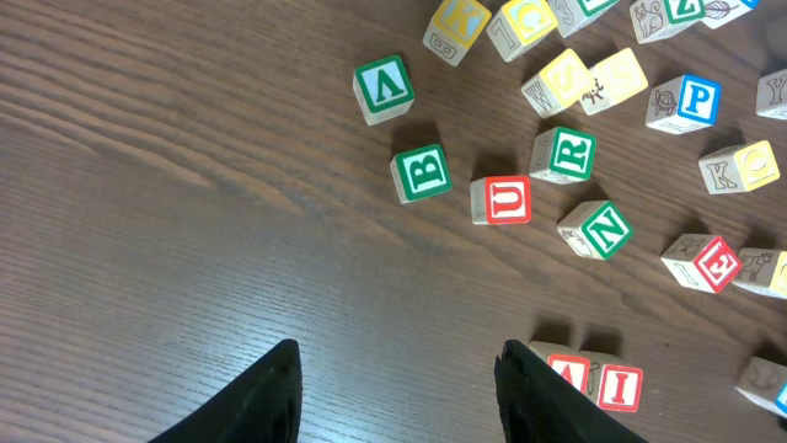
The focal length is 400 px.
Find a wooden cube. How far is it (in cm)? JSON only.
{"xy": [739, 167], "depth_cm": 27.7}
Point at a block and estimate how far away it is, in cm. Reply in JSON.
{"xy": [684, 102], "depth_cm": 27.2}
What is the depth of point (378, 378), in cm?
27.5
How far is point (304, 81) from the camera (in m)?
0.27
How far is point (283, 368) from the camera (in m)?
0.08
